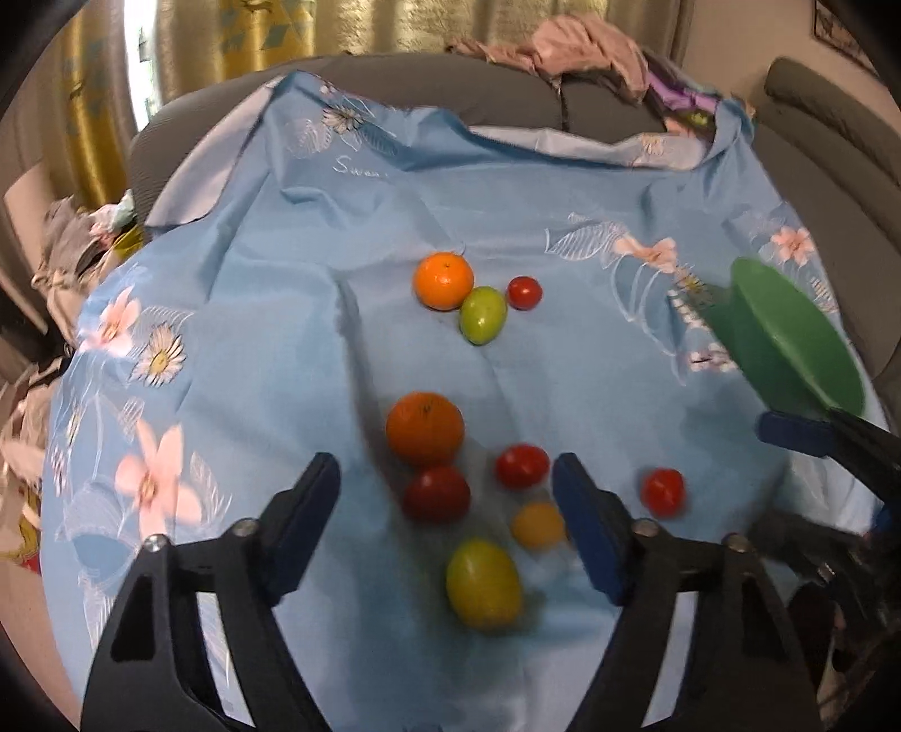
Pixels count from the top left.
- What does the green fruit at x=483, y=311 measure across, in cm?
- 3.0 cm
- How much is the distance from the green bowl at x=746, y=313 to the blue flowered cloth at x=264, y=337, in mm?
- 328 mm
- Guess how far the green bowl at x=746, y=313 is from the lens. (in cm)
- 17.4 cm
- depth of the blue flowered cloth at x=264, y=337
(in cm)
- 19.9 cm
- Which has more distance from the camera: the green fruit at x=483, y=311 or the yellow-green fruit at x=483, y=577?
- the green fruit
